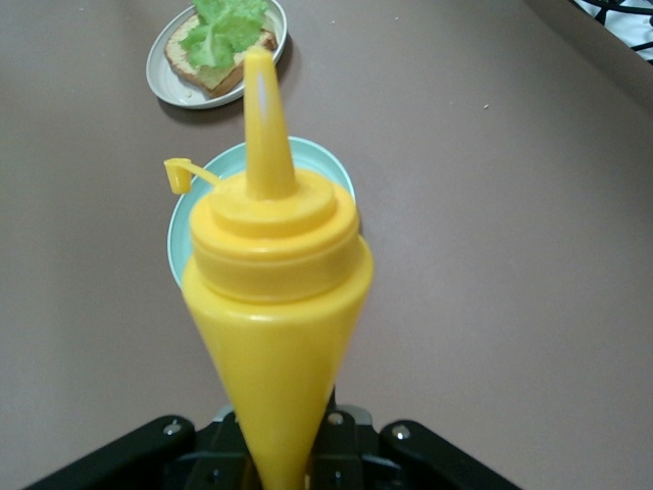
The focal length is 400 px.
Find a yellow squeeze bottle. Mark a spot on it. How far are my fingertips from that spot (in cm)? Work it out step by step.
Where the fingertips would meet: pixel (302, 390), depth ≈ 16.4 cm
Yellow squeeze bottle: pixel (278, 278), depth ≈ 7.7 cm
Forward = object depth - fingertip depth = 7.7 - 16.4 = -8.7 cm
Right of the fingertips ≈ 0.1 cm
Down from the fingertips ≈ -5.4 cm
Distance = sqrt(forward^2 + right^2 + down^2) = sqrt((-8.7)^2 + 0.1^2 + (-5.4)^2) = 10.2 cm
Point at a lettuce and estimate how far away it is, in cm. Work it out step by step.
Location: (230, 26)
Edge pixels: (188, 34), (259, 34)
Apparent size = 259 - 188 = 71 px
Physical size ≈ 9.0 cm
Distance from the camera = focal length * physical size / apparent size = 400 * 9.0 / 71 = 50.7 cm
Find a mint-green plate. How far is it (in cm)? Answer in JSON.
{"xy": [309, 155], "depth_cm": 41.8}
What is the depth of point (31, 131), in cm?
57.7
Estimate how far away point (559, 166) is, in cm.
36.6
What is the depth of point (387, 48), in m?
0.47
